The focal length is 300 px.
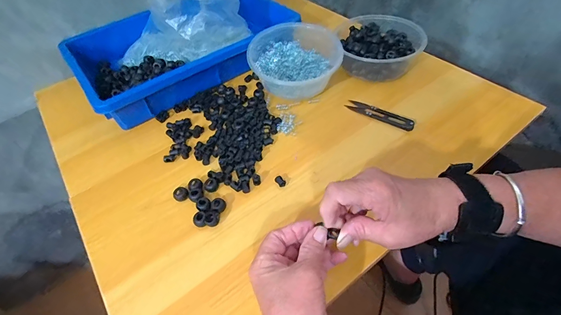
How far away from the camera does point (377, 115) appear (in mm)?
445

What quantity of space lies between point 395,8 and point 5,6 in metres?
1.02

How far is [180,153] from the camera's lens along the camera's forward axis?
0.42 meters

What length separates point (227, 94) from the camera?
0.49 m

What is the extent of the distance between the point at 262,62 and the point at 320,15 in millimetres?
266

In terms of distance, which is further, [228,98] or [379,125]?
[228,98]

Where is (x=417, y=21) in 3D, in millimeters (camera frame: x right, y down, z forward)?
(430, -426, 954)

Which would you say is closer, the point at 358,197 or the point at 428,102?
the point at 358,197

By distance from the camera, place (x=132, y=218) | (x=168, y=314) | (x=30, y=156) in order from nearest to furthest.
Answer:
(x=168, y=314) → (x=132, y=218) → (x=30, y=156)

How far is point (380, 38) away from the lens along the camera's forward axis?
508mm

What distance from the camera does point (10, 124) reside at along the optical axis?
1.889 feet

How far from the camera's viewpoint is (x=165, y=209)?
36.2cm

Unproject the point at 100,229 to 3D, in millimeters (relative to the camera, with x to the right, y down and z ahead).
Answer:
(-210, 85, 356)

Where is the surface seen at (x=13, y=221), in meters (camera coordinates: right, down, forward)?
(-0.599, 0.143, 0.682)

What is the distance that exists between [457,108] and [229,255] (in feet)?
1.28

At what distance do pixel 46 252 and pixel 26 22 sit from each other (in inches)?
21.81

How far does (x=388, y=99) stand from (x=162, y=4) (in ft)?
1.27

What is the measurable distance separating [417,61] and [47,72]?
66.9cm

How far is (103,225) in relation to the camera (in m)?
0.36

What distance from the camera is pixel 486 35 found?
2.747 ft

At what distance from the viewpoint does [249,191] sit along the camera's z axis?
376mm

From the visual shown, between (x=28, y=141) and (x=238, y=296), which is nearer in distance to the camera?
(x=238, y=296)

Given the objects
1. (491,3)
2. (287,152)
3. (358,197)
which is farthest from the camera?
(491,3)
